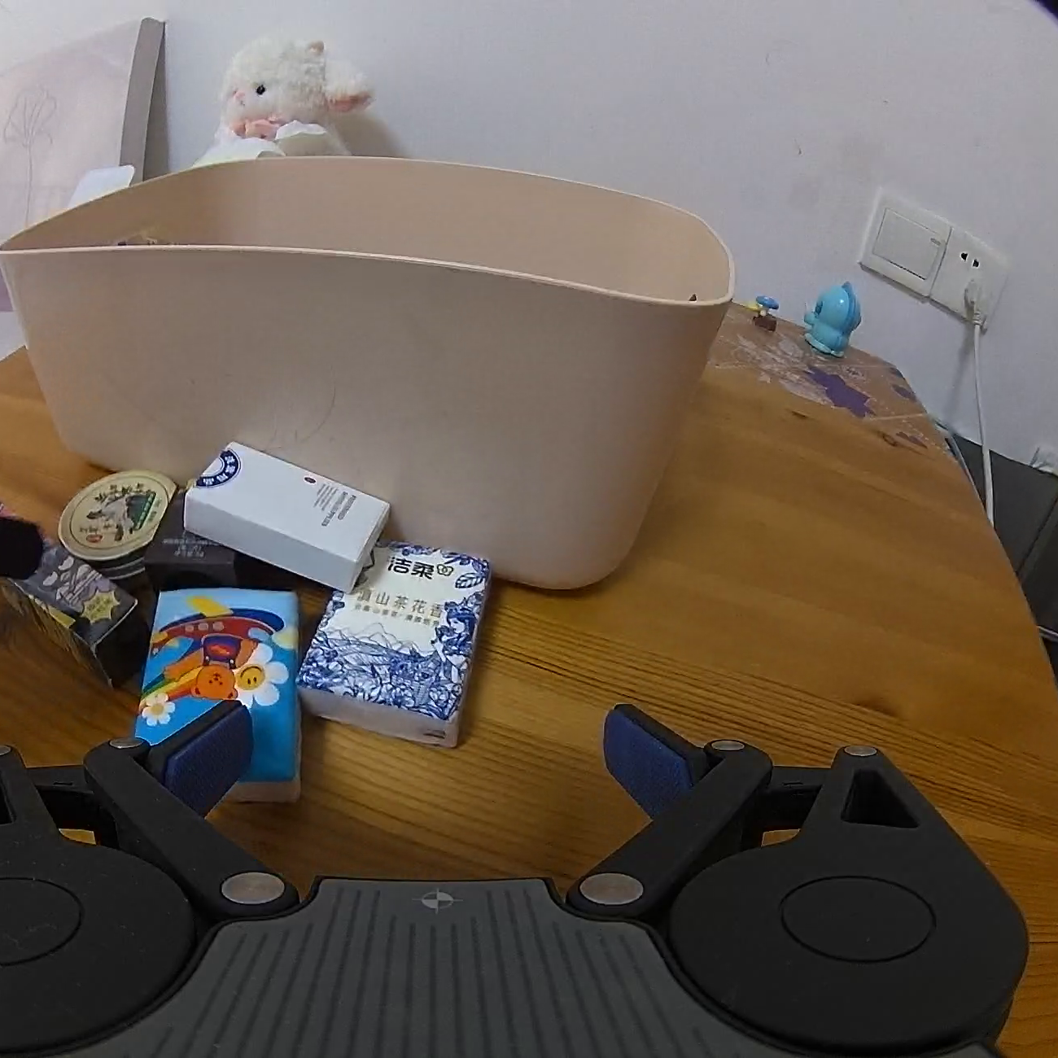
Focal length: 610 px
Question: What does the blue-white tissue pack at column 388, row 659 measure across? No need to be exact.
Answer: Close to 0.05 metres.

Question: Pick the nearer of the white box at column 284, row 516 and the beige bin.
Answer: Looks like the beige bin.

